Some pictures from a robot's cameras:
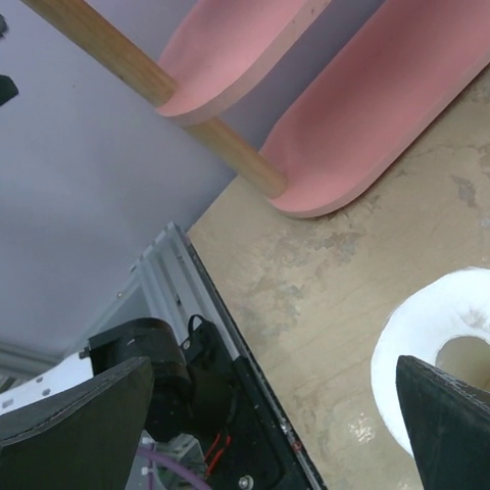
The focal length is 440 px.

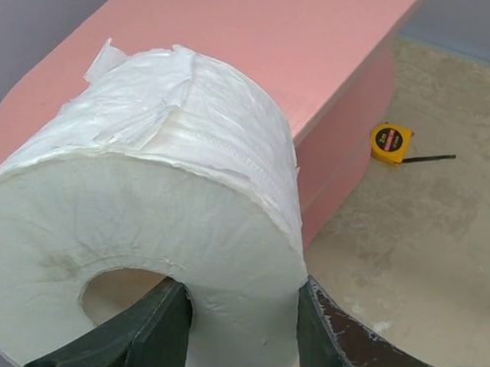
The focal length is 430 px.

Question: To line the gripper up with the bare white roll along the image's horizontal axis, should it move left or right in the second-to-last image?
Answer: right

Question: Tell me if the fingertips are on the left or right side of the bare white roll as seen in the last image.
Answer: right

